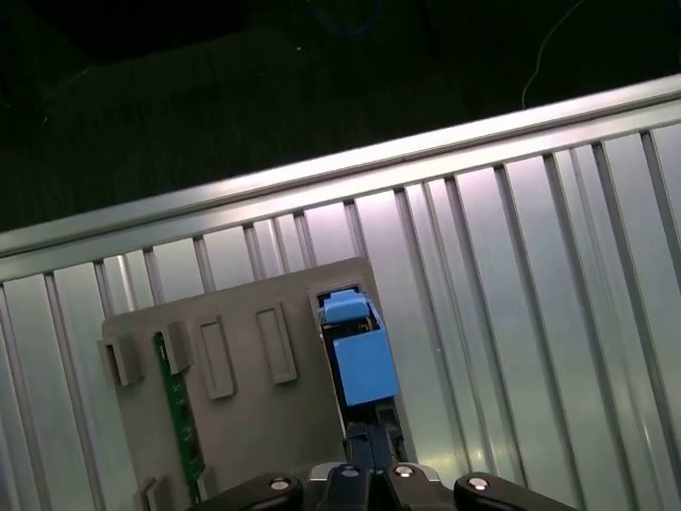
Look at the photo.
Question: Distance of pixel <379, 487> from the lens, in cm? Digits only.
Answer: 11.3

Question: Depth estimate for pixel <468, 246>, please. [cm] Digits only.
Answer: 32.5

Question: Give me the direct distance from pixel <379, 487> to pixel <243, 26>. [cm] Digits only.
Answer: 125.9

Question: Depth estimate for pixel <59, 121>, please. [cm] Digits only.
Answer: 111.9

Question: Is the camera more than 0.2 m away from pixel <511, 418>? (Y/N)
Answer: Y.

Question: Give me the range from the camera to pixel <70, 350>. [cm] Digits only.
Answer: 31.8

